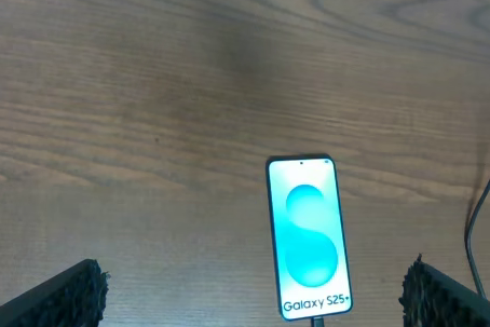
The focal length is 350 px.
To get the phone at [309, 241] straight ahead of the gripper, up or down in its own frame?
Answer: down
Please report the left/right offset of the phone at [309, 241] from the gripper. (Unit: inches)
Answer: 2.1 to the right
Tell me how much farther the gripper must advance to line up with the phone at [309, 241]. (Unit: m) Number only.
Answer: 0.209
